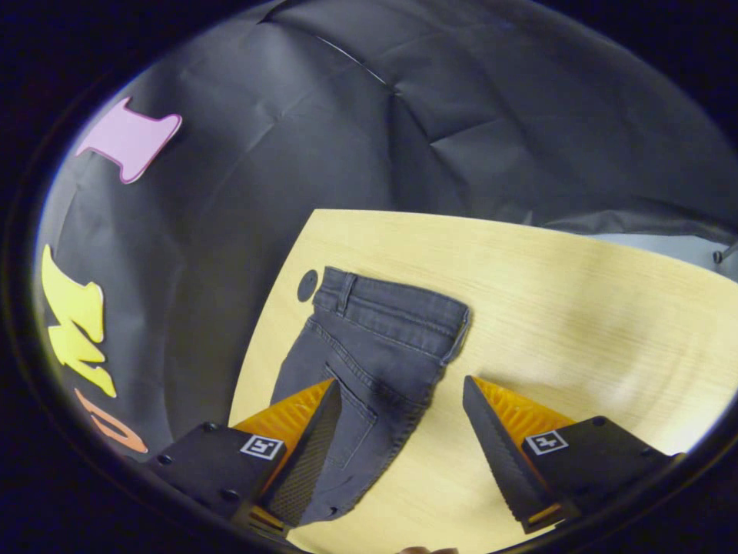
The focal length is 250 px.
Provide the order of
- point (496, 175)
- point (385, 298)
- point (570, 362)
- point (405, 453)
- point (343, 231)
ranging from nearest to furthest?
1. point (570, 362)
2. point (405, 453)
3. point (385, 298)
4. point (343, 231)
5. point (496, 175)

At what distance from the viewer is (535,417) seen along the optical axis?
0.07 m

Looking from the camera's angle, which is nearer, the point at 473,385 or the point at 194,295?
the point at 473,385

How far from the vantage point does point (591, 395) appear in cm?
8.6

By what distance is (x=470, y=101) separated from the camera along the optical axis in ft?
1.49

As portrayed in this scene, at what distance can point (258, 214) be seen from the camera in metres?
0.47

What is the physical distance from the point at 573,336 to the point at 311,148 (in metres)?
0.59

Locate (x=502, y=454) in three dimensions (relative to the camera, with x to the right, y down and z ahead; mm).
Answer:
(48, 78, 60)

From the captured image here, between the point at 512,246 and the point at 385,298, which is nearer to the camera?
the point at 512,246

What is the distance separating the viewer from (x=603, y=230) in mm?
691

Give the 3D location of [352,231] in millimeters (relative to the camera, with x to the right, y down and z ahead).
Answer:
(-25, -76, 360)

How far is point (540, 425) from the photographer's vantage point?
0.07 metres

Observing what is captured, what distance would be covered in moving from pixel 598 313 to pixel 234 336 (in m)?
0.62

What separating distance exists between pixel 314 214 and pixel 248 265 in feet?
0.62

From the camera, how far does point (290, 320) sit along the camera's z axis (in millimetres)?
383

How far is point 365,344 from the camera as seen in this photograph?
0.739 feet

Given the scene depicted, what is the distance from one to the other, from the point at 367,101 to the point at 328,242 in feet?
1.51
